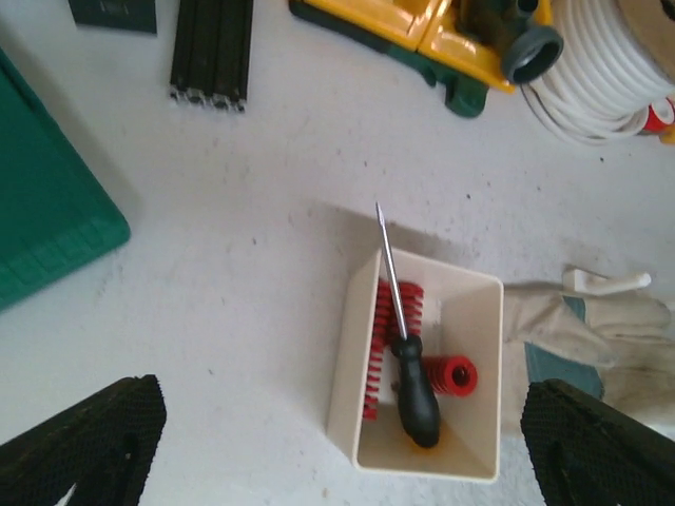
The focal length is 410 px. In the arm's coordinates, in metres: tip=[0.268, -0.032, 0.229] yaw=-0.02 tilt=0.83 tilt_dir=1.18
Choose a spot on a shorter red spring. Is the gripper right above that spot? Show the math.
Shorter red spring: pixel (456, 375)
Spot straight below the gripper: (236, 394)
Error right in the picture ≈ 0.161 m
Error up in the picture ≈ 0.012 m
Picture right, in the arm's axes = (cos(yaw), sin(yaw)) = (cos(-0.02), sin(-0.02)) = (1.000, -0.020)
Picture up, in the arm's axes = (-sin(yaw), cos(yaw)) = (0.020, 1.000)
Move = error right * picture right + error up * picture up = 0.161 * (1.000, -0.020) + 0.012 * (0.020, 1.000) = (0.161, 0.009) m
Target = tip + move = (0.268, -0.032) + (0.161, 0.009) = (0.429, -0.023) m
Distance to move = sqrt(0.161^2 + 0.009^2) = 0.161 m
Lined up (within 0.02 m)? 0.161 >= 0.02, so no
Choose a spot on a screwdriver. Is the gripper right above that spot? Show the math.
Screwdriver: pixel (411, 380)
Spot straight below the gripper: (236, 394)
Error right in the picture ≈ 0.120 m
Error up in the picture ≈ 0.009 m
Picture right, in the arm's axes = (cos(yaw), sin(yaw)) = (cos(-0.02), sin(-0.02)) = (1.000, -0.020)
Picture up, in the arm's axes = (-sin(yaw), cos(yaw)) = (0.020, 1.000)
Move = error right * picture right + error up * picture up = 0.120 * (1.000, -0.020) + 0.009 * (0.020, 1.000) = (0.120, 0.007) m
Target = tip + move = (0.268, -0.032) + (0.120, 0.007) = (0.388, -0.025) m
Distance to move = sqrt(0.120^2 + 0.007^2) = 0.120 m
Lined up (within 0.02 m)? 0.120 >= 0.02, so no
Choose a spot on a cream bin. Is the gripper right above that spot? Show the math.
Cream bin: pixel (469, 316)
Spot straight below the gripper: (236, 394)
Error right in the picture ≈ 0.177 m
Error up in the picture ≈ 0.059 m
Picture right, in the arm's axes = (cos(yaw), sin(yaw)) = (cos(-0.02), sin(-0.02)) = (1.000, -0.020)
Picture up, in the arm's axes = (-sin(yaw), cos(yaw)) = (0.020, 1.000)
Move = error right * picture right + error up * picture up = 0.177 * (1.000, -0.020) + 0.059 * (0.020, 1.000) = (0.178, 0.055) m
Target = tip + move = (0.268, -0.032) + (0.178, 0.055) = (0.446, 0.023) m
Distance to move = sqrt(0.178^2 + 0.055^2) = 0.186 m
Lined up (within 0.02 m)? 0.186 >= 0.02, so no
